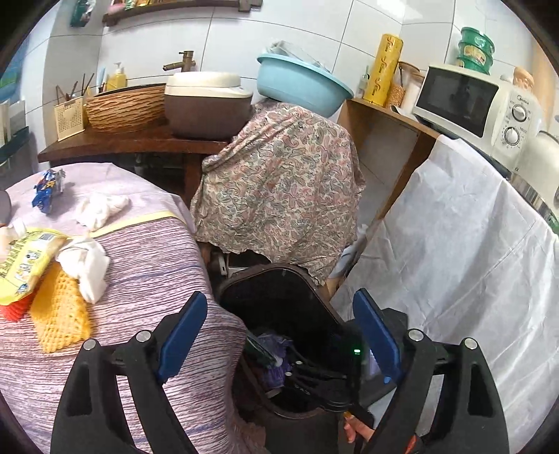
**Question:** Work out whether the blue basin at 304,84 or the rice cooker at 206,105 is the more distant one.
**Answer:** The blue basin

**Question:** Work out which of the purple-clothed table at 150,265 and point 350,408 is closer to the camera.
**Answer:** Point 350,408

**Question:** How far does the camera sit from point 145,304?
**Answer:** 6.7 inches

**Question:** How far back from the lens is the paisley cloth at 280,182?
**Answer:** 24.6 inches

